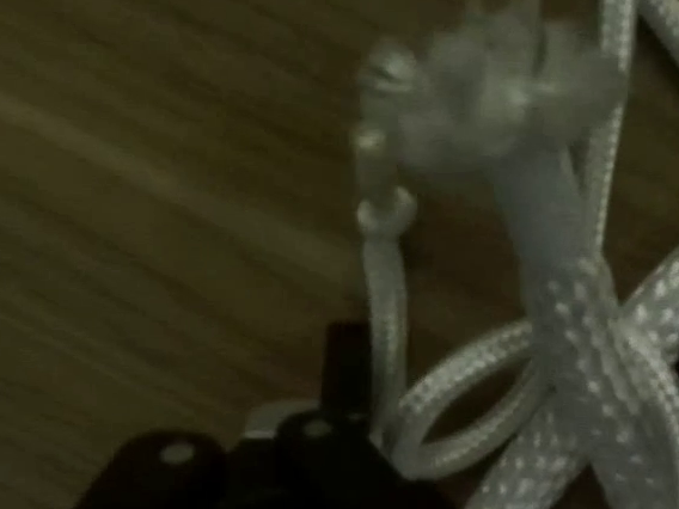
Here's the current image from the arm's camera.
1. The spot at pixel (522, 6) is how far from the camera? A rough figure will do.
I'd estimate 6 inches.
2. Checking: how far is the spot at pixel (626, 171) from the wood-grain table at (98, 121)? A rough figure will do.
approx 4 inches
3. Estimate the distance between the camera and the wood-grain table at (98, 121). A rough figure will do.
I'd say 6 inches.
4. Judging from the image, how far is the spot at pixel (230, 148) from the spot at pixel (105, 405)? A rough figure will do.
approx 2 inches
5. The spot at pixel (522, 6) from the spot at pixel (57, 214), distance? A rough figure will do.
Somewhere around 4 inches.
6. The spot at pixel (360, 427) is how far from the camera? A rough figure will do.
5 inches, roughly.
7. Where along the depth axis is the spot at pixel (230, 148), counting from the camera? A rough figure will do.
Looks like 6 inches.
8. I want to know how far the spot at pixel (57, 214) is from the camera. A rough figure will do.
The spot at pixel (57, 214) sits about 7 inches away.
